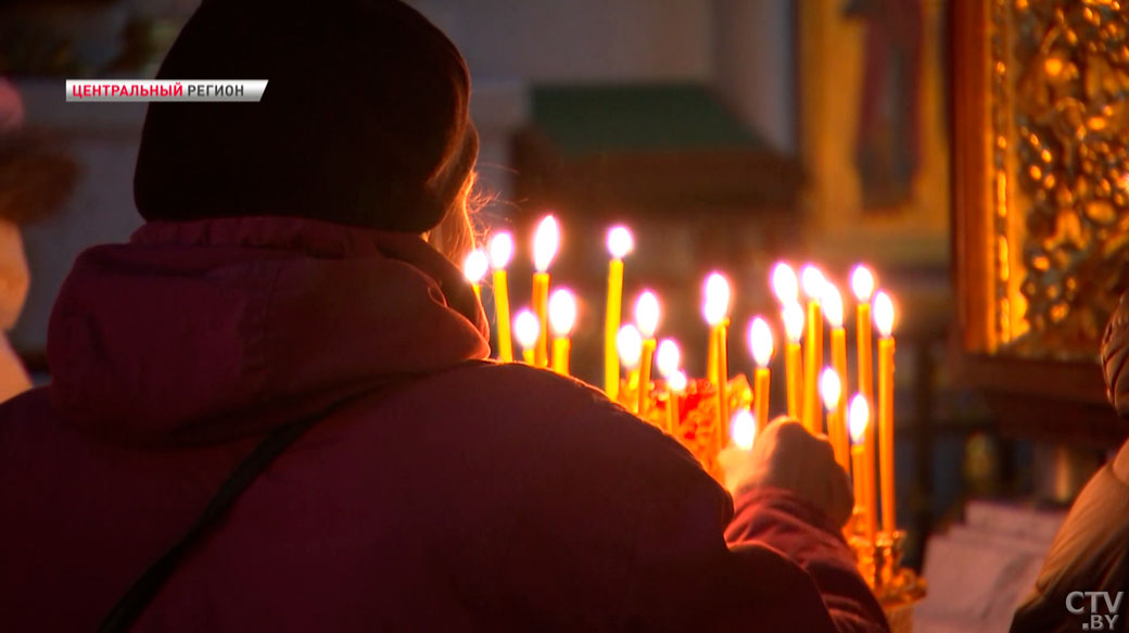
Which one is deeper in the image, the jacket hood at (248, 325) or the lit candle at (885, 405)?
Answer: lit candle
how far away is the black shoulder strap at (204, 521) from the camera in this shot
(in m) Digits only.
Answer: 1.374
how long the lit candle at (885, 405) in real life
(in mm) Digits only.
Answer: 194
